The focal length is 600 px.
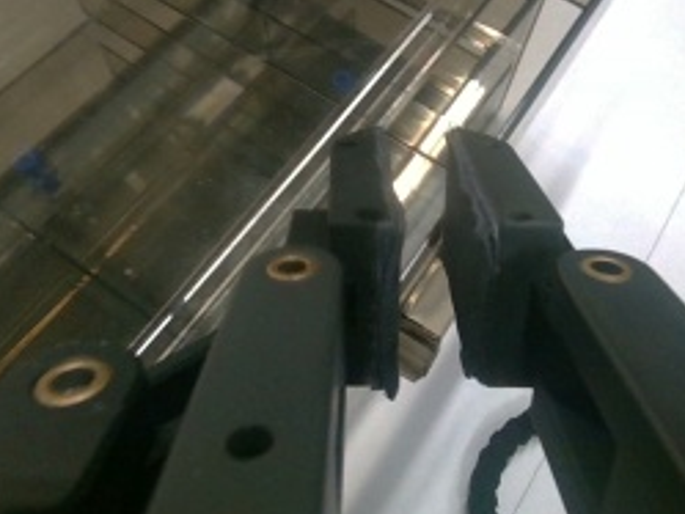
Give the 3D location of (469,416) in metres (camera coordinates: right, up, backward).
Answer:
(0.041, -0.051, -0.192)

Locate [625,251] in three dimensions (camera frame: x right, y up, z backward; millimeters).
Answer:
(105, 2, -214)

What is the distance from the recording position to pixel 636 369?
0.196 ft

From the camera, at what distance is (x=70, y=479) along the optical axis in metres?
0.053

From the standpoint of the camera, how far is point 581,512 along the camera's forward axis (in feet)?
0.239

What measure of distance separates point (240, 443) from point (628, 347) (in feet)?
0.136

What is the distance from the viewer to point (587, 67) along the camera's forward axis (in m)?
0.248

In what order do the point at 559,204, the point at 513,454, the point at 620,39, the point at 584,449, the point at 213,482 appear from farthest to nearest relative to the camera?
the point at 620,39 → the point at 559,204 → the point at 513,454 → the point at 584,449 → the point at 213,482

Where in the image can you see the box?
(70, 114)

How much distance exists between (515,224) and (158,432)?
5.3 cm

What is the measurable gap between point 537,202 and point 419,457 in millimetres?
121

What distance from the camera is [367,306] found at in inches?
3.43

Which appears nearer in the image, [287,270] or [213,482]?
[213,482]

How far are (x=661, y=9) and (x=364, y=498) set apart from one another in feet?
0.820

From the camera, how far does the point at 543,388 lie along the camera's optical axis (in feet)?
0.276

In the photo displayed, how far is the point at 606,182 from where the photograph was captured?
22.5cm

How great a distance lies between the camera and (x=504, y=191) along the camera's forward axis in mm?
91
